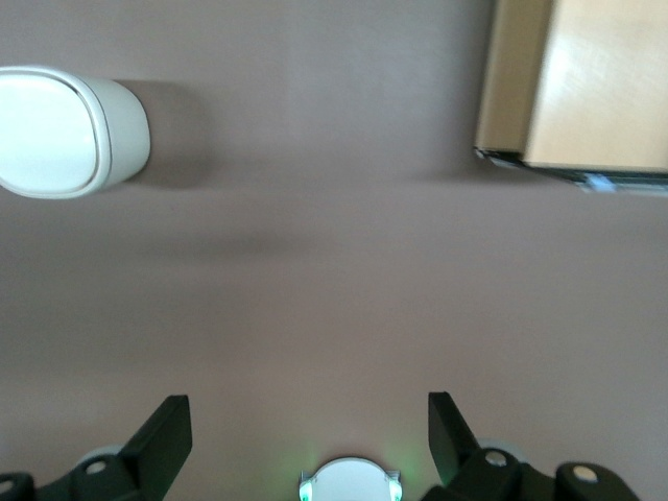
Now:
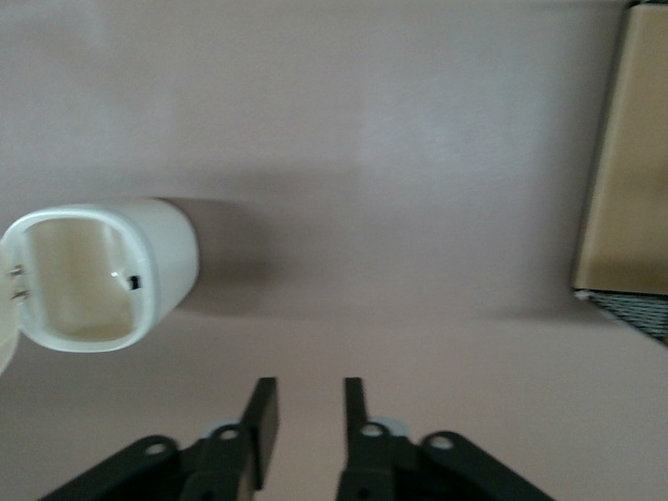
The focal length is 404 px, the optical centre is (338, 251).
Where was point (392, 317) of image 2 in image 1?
[326, 184]
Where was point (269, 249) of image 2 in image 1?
[214, 127]
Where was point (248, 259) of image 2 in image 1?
[197, 137]
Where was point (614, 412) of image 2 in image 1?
[516, 260]
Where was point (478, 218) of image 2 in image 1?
[393, 90]
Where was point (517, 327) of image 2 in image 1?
[432, 188]
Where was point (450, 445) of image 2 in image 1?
on the gripper
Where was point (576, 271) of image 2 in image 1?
[477, 134]
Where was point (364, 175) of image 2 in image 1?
[292, 54]
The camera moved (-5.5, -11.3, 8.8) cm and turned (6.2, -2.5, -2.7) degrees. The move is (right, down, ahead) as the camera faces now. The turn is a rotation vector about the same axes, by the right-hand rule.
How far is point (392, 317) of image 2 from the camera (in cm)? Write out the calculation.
Match in image 1: (326, 184)
Lens distortion: small
Corrected for the turn = (326, 184) rotated by (-6.2, 2.5, 2.7) degrees = (346, 228)
Disparity in y = 228 - 317 = -89 px
Pixels from centre = 228 - 251 = -23 px
Depth = (focal length * move down - pixels from centre * move ahead) / disparity = (404 * (-11.3) - (-23) * 8.8) / (-89) = (-4565.2 - (-202.4)) / (-89) = -4362.8 / (-89) = 49.0 cm
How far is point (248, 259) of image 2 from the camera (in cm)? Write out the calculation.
Match in image 1: (197, 137)
Lens distortion: small
Corrected for the turn = (197, 137) rotated by (-6.2, 2.5, 2.7) degrees = (224, 178)
Disparity in y = 178 - 259 = -81 px
Pixels from centre = 178 - 251 = -73 px
Depth = (focal length * move down - pixels from centre * move ahead) / disparity = (404 * (-11.3) - (-73) * 8.8) / (-81) = (-4565.2 - (-642.4)) / (-81) = -3922.8 / (-81) = 48.4 cm
